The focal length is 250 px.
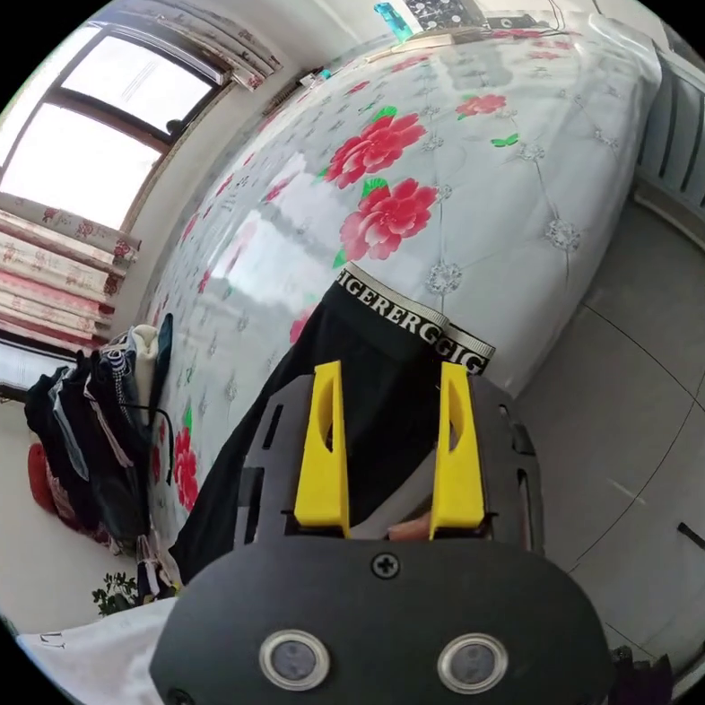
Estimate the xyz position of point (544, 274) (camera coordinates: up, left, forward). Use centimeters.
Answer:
(7.2, -16.8, 17.6)

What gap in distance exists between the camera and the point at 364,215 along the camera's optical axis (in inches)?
12.94

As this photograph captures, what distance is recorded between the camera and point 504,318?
0.618 feet

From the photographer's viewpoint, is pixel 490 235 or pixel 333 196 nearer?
pixel 490 235

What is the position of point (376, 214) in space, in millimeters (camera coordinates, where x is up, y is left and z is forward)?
(188, -29, 315)

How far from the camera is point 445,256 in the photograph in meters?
0.231

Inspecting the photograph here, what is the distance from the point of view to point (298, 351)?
0.903ft

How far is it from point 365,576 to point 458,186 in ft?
1.129

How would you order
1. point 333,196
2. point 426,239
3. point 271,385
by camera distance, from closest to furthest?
point 426,239 < point 271,385 < point 333,196

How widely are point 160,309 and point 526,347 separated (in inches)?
61.14

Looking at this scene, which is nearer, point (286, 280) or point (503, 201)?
point (503, 201)

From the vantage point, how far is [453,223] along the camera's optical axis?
9.32 inches

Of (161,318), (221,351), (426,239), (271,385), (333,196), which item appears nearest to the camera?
(426,239)

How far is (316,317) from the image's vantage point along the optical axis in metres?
0.269

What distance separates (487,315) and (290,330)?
258mm

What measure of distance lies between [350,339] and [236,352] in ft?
0.966

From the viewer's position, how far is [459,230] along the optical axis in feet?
0.752

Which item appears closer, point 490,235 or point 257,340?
point 490,235

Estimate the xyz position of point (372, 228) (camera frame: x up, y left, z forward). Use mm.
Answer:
(165, -24, 312)

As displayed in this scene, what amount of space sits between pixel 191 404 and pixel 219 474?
0.807 ft

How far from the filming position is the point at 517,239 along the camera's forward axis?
192 millimetres

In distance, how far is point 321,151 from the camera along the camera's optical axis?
0.501 m

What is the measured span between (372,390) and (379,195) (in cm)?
28.4
